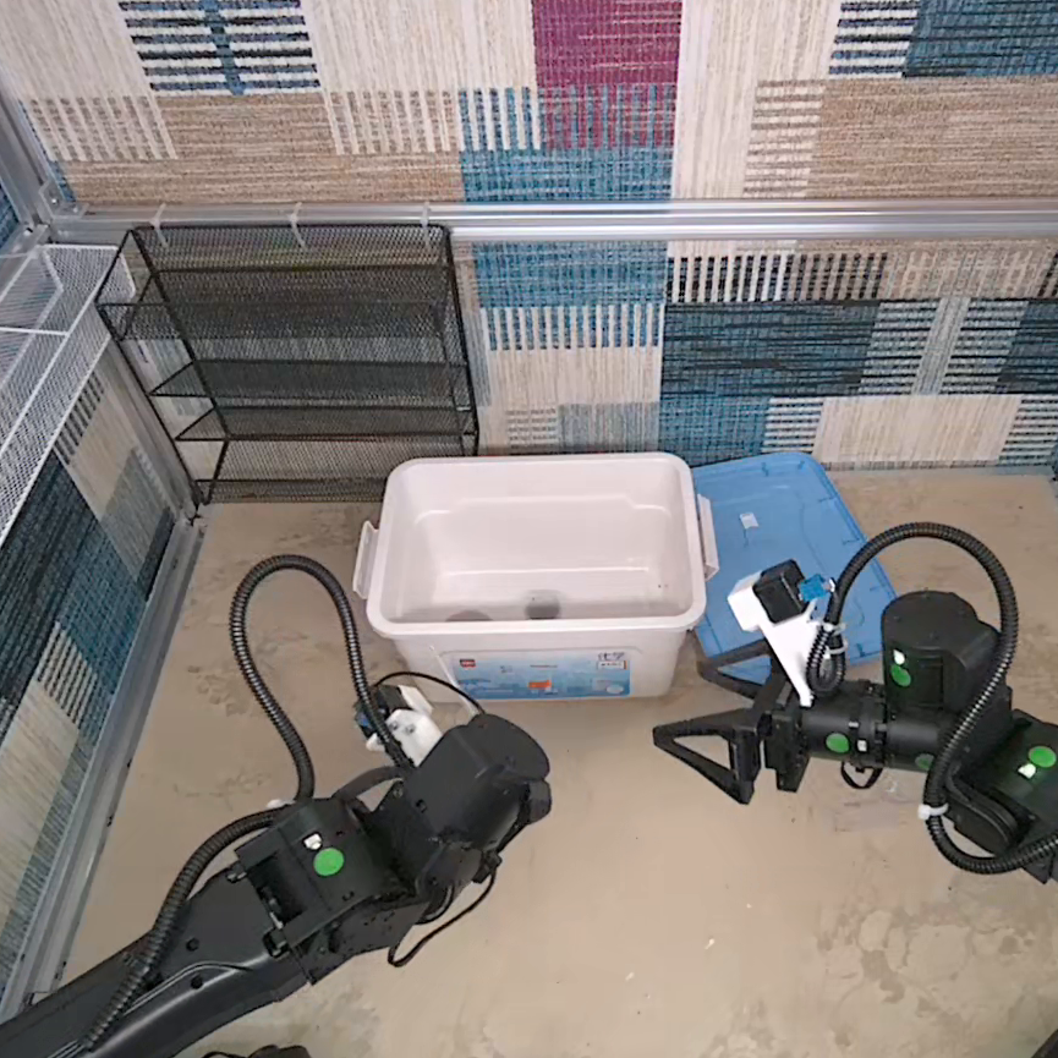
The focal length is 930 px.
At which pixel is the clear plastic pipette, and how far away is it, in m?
(533, 861), 0.903 m
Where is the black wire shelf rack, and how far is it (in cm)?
(274, 361), 112.2 cm
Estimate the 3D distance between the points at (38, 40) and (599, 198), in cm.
53.2
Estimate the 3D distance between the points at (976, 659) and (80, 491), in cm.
94.0
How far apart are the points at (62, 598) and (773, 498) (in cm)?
84.2
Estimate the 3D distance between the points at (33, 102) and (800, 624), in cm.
86.1
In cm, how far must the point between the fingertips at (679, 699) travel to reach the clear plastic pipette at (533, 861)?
30.1
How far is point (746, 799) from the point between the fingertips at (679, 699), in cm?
10.0
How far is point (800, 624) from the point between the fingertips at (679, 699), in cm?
12.7
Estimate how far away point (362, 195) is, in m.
0.96
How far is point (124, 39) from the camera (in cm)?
83.6
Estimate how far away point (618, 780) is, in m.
0.95
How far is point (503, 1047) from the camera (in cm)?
79.6
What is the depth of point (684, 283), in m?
1.07
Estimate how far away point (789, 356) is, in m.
1.15
